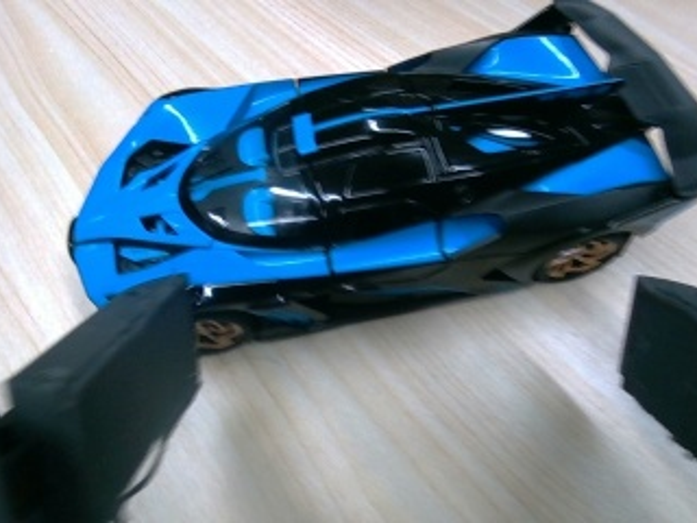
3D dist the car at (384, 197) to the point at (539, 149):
3 centimetres.
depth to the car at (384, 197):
9 centimetres.
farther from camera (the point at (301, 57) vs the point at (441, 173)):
The point at (301, 57).
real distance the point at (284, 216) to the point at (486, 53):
6 centimetres.
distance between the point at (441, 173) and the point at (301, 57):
11 centimetres.
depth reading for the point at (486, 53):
10 centimetres.
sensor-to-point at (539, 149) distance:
9 centimetres.
